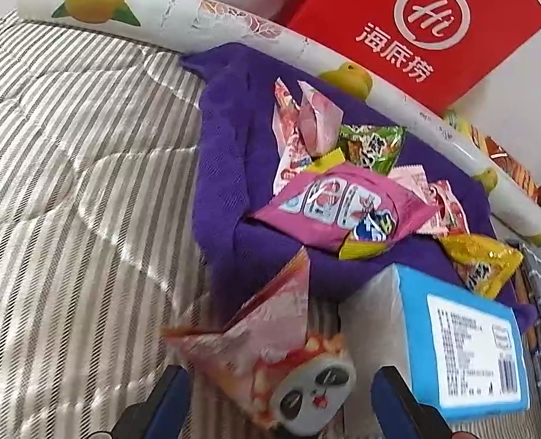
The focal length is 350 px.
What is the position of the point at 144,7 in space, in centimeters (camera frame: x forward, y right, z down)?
(24.6, -10.6, -18.7)

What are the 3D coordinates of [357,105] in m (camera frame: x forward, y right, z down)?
(0.334, 0.086, -0.118)

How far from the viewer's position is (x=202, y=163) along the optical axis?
17.9cm

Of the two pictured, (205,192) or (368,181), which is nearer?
(205,192)

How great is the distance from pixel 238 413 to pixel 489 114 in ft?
2.06

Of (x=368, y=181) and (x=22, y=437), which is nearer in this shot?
(x=22, y=437)

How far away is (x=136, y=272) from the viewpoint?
0.560 ft

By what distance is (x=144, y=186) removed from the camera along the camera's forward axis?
0.665 ft

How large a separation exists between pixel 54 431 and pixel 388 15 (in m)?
0.42

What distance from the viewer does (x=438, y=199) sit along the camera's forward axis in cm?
33.1

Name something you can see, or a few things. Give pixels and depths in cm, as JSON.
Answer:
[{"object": "blue tissue pack", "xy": [457, 342], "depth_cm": 17.1}, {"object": "red paper bag", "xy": [418, 3], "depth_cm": 28.8}, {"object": "purple cloth", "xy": [225, 144], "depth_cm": 19.2}, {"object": "striped bedding", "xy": [3, 228], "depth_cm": 14.5}]

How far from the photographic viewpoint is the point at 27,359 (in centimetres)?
11.9

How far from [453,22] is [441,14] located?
18 millimetres

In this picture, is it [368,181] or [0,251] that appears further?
[368,181]

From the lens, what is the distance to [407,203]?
21.9 cm

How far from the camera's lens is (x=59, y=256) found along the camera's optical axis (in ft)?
0.51

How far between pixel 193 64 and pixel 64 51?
0.12 meters

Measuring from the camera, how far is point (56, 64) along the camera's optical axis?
224 millimetres
